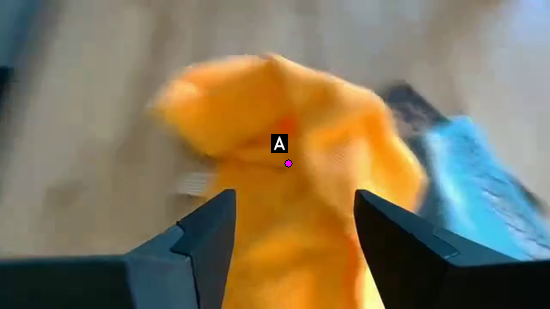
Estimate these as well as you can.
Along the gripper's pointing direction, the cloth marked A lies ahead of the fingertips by 67 mm.
